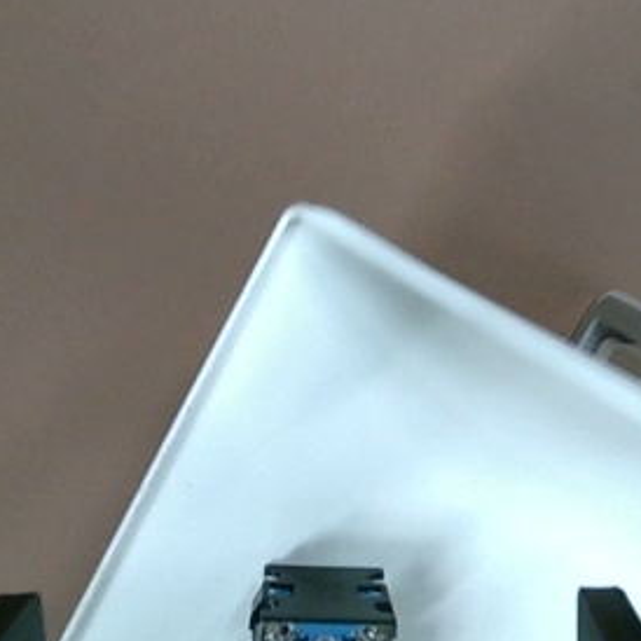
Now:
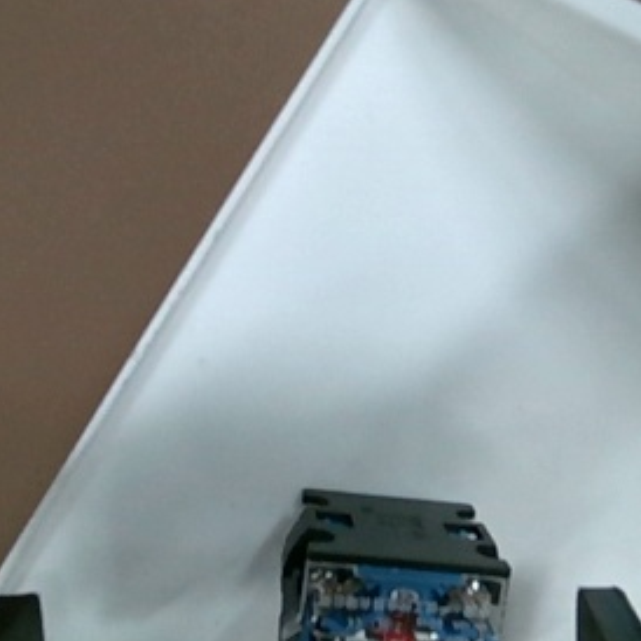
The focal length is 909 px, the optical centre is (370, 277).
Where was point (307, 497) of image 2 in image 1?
[267, 570]
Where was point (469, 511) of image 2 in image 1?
[379, 573]
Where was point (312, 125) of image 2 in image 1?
[249, 329]
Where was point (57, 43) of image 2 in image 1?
[78, 198]
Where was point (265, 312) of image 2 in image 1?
[228, 451]
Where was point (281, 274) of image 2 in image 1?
[237, 426]
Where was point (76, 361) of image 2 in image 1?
[110, 442]
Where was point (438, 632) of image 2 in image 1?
out of view
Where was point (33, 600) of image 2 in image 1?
on the gripper
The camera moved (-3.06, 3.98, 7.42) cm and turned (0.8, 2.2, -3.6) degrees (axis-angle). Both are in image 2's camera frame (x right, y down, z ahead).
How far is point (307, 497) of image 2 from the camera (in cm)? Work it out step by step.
In image 1: (267, 570)
Lens distortion: small
With the camera's turn undone = (267, 570) rotated by (-0.8, -2.2, 3.6) degrees = (212, 577)
Shift in x = 212 - 307 = -95 px
Pixels from centre = 212 - 370 = -158 px
Depth = (focal length × move right - pixels from centre × move ahead) / shift = (909 × (-3.06) - (-158) × 7.42) / (-95) = (-2781.54 - (-1172.36)) / (-95) = -1609.18 / (-95) = 16.9 cm
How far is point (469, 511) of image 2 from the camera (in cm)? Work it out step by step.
In image 1: (379, 573)
Lens distortion: small
With the camera's turn undone = (379, 573) rotated by (-0.8, -2.2, 3.6) degrees = (325, 586)
Shift in x = 325 - 469 = -144 px
Pixels from centre = 325 - 370 = -45 px
Depth = (focal length × move right - pixels from centre × move ahead) / shift = (909 × (-3.06) - (-45) × 7.42) / (-144) = (-2781.54 - (-333.9)) / (-144) = -2447.64 / (-144) = 17.0 cm
